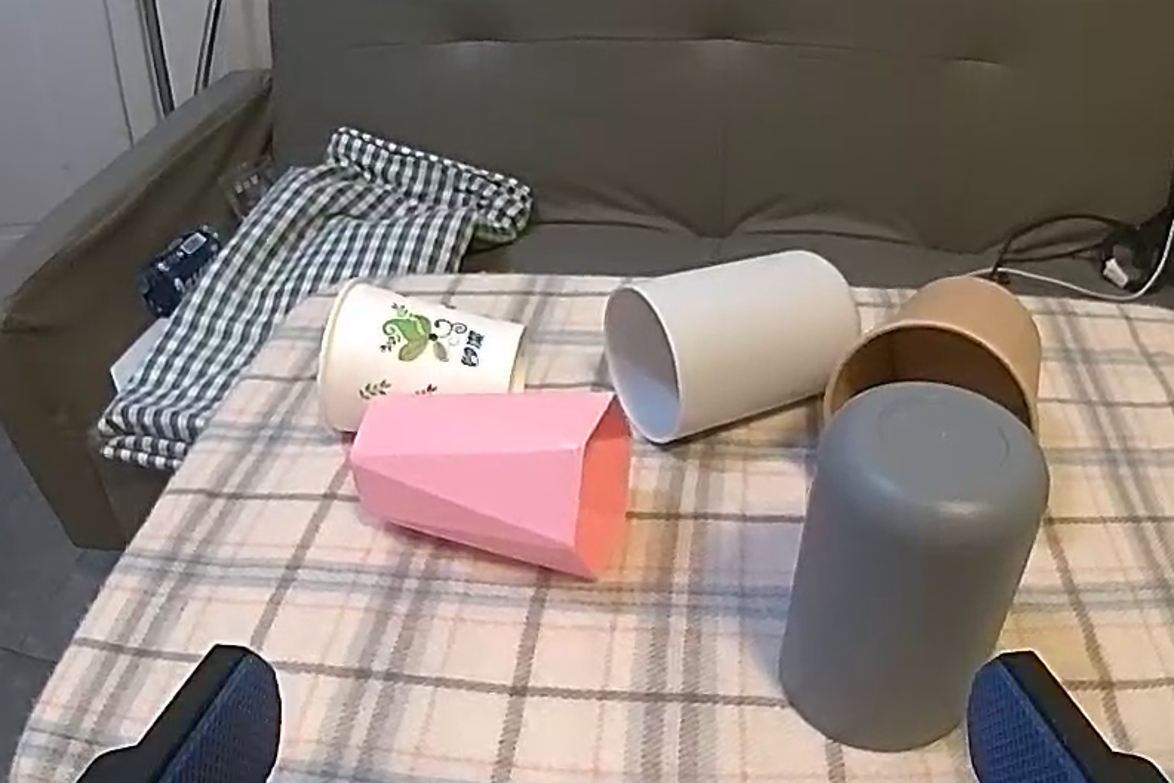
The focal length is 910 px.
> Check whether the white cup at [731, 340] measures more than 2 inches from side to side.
yes
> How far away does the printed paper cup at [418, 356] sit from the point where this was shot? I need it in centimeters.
The camera is 37.0 centimeters from the printed paper cup at [418, 356].
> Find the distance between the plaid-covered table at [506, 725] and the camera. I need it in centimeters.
About 27.9 centimeters from the camera.
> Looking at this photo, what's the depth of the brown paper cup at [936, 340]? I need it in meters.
I'd estimate 0.344 meters.
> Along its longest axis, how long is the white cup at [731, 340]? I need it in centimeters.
That's around 11.8 centimeters.
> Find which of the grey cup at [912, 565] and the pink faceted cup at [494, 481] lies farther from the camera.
Farther: the pink faceted cup
